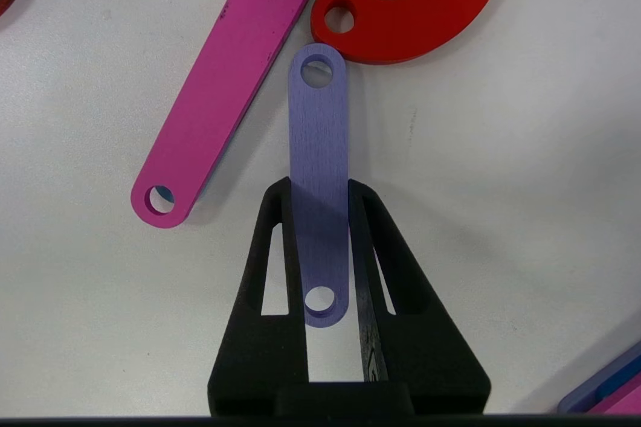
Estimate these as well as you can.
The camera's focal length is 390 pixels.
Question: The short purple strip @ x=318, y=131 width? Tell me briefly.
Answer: Around 0.016 m, I'd say.

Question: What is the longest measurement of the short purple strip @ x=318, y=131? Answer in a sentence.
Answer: That's around 0.088 m.

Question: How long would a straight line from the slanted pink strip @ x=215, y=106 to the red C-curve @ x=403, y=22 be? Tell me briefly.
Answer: Estimated: 0.063 m.

